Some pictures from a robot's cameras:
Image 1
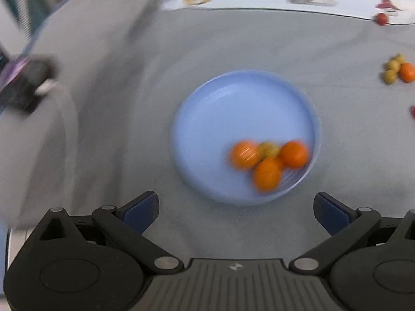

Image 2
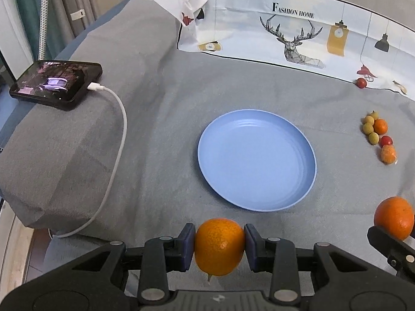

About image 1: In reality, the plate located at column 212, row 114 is 19.8 cm wide.
